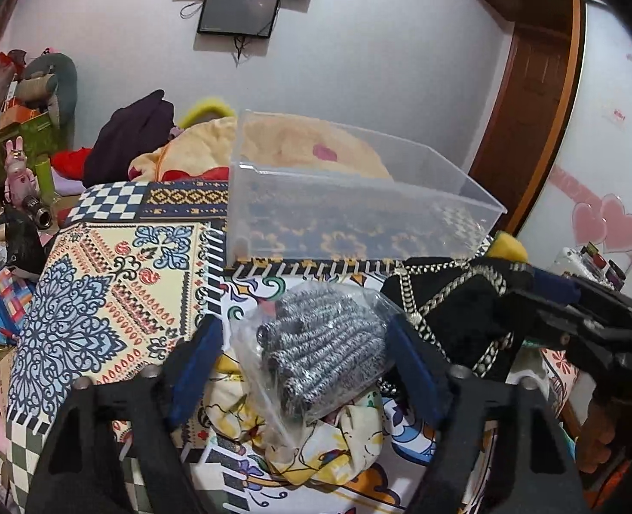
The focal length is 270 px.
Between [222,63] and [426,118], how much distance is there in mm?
1462

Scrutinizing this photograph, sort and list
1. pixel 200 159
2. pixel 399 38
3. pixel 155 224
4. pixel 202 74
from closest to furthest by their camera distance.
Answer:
pixel 155 224
pixel 200 159
pixel 202 74
pixel 399 38

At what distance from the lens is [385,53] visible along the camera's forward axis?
127.0cm

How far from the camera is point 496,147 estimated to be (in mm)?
1707

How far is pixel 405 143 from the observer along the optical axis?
0.311 meters

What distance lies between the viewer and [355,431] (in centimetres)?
9.5

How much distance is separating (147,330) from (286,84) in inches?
61.24

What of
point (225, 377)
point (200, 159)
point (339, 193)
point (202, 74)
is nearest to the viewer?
point (225, 377)

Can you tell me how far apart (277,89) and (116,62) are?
0.996 meters

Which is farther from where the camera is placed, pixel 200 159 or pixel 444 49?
pixel 444 49

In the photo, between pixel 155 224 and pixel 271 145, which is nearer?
pixel 155 224

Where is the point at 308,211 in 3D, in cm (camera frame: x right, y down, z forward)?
(-0.4, -2.9, 16.6)

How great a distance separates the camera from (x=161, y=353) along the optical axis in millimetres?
119

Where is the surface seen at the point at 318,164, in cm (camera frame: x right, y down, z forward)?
(0.3, -11.2, 30.7)

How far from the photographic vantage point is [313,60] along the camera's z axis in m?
1.219

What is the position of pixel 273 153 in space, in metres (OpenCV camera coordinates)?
(-0.049, -0.119, 0.285)

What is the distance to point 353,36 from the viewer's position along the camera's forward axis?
115.9 cm

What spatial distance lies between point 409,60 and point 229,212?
6.152ft

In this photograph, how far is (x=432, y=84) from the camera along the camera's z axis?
58.51 inches

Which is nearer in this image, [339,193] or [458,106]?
[339,193]

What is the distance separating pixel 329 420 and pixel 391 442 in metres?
0.043

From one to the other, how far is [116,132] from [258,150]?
644mm

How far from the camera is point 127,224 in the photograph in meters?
0.183
